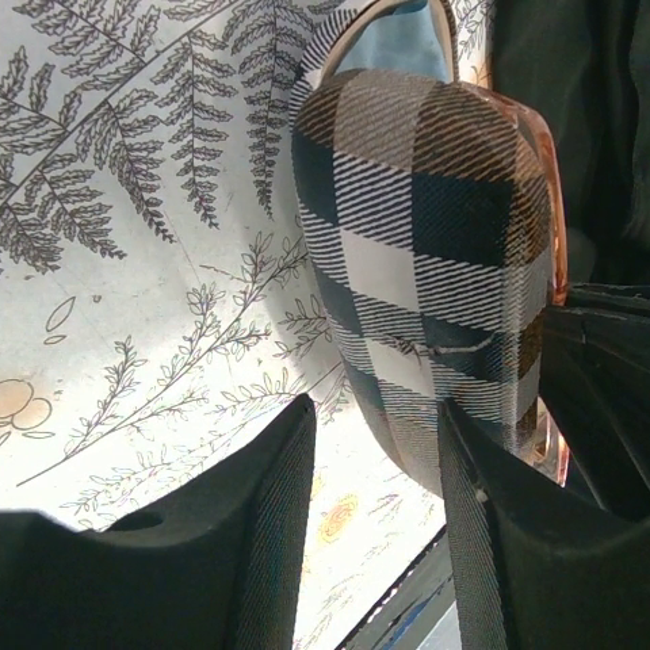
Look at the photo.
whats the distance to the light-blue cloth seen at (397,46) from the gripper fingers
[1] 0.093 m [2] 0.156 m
[1] 0.093 m
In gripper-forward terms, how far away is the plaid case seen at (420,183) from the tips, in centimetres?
0.7 cm
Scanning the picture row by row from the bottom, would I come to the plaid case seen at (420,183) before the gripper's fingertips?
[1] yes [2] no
[2] no
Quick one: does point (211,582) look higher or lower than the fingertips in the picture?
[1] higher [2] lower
[2] lower
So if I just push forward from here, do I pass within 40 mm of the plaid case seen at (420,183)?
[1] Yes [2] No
[2] No
